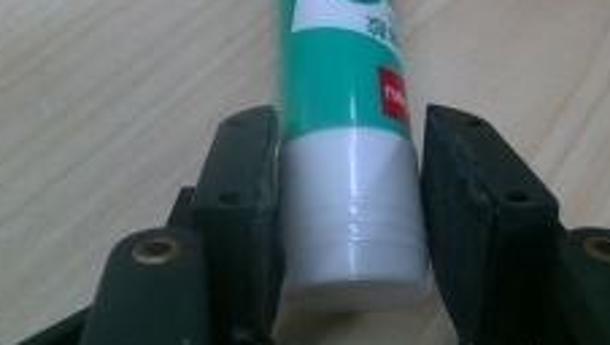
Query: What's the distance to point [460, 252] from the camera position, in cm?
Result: That's 8.3cm.
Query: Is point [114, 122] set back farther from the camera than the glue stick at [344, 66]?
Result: Yes
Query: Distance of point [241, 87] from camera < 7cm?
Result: No
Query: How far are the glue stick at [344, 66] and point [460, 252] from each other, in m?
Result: About 0.035m.
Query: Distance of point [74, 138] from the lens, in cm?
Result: It's about 12.8cm away.
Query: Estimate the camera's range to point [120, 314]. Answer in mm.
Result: Approximately 61mm.
